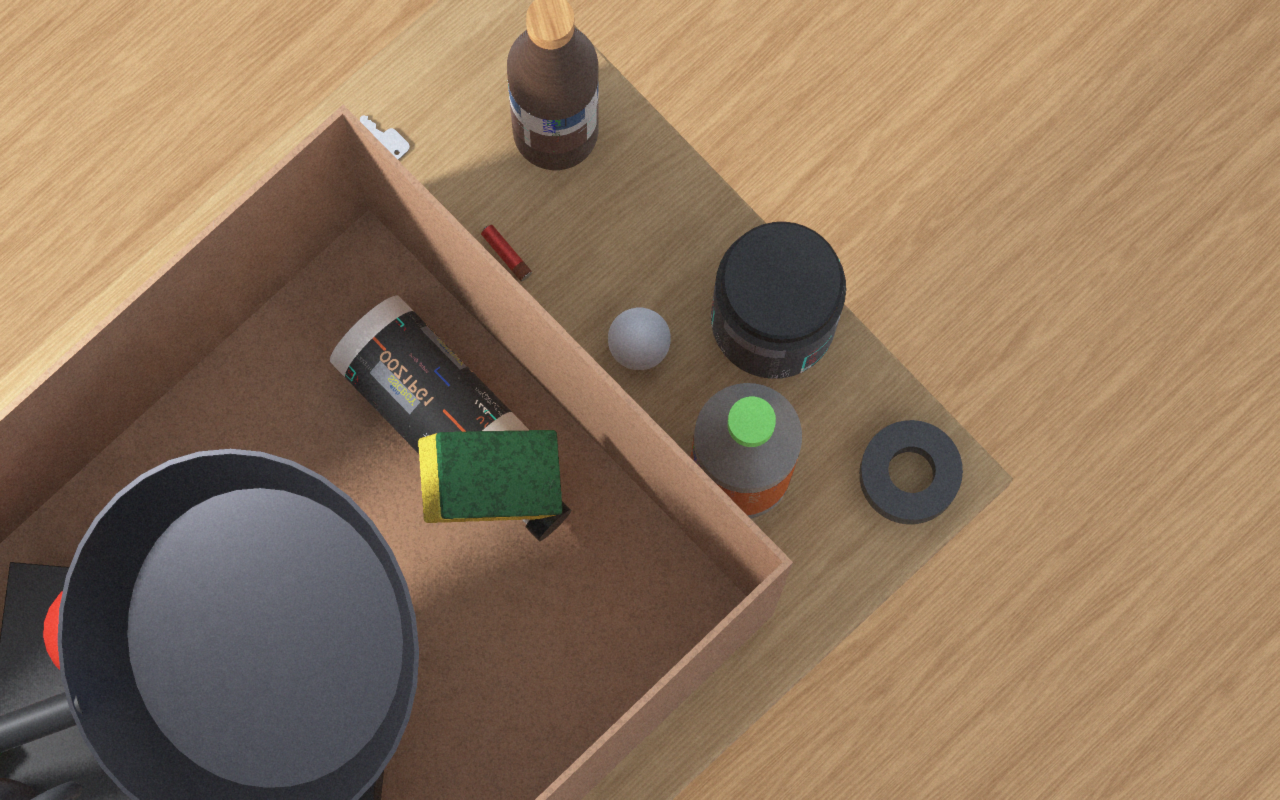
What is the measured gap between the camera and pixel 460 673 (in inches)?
80.43

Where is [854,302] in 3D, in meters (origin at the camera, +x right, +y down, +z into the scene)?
(0.214, -0.097, 3.038)

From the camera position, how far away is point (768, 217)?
3055 millimetres

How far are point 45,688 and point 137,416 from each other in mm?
204

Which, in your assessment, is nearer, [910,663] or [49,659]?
[49,659]

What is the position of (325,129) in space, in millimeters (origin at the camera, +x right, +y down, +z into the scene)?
(-196, -168, 1898)

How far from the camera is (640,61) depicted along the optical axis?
3089 millimetres

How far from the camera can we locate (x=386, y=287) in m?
2.100

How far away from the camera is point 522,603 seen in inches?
80.85

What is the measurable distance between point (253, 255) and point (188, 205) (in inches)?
42.72

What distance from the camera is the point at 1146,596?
117.24 inches

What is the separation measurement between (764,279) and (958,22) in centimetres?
117.4

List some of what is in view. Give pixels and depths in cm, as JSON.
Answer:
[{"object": "bottle", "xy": [748, 445], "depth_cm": 192.5}]

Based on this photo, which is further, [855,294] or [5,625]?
[855,294]

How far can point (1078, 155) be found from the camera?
3073 millimetres

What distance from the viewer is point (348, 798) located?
1.832 metres

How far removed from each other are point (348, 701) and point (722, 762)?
3.644 ft

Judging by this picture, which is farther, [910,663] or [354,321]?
[910,663]
